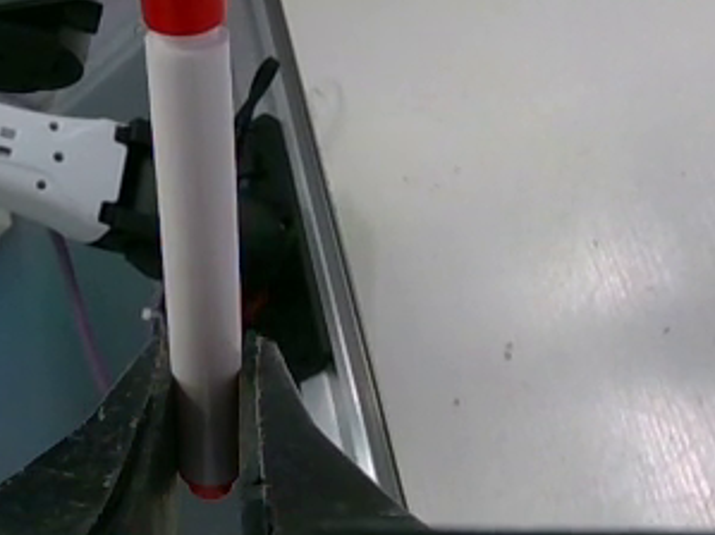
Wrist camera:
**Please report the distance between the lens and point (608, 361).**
The camera is 48.9 cm from point (608, 361).

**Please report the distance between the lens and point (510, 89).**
The camera is 56.5 cm from point (510, 89).

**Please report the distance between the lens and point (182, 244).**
The camera is 10.8 cm from point (182, 244).

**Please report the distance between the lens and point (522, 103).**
The camera is 55.8 cm from point (522, 103).

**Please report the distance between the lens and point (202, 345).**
The camera is 11.8 cm from point (202, 345).

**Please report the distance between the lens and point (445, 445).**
The camera is 53.0 cm from point (445, 445).

